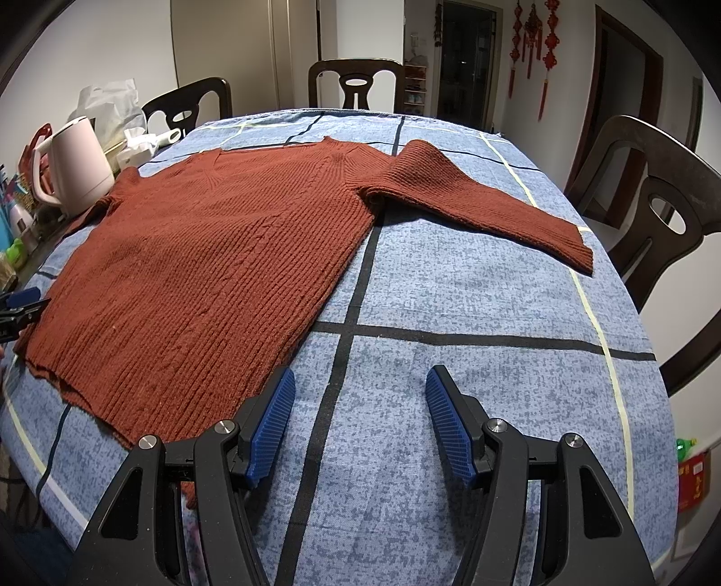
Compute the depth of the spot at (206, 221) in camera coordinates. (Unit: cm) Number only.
20.1
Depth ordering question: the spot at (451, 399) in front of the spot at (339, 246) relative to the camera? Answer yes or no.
yes
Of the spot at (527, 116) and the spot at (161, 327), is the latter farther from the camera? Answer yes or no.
no
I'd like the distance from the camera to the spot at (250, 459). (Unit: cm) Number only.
6.7
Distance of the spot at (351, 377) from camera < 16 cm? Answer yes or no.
yes
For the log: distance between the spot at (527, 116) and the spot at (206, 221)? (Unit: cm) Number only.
303.7
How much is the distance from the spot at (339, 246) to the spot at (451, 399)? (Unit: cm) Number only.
12.0
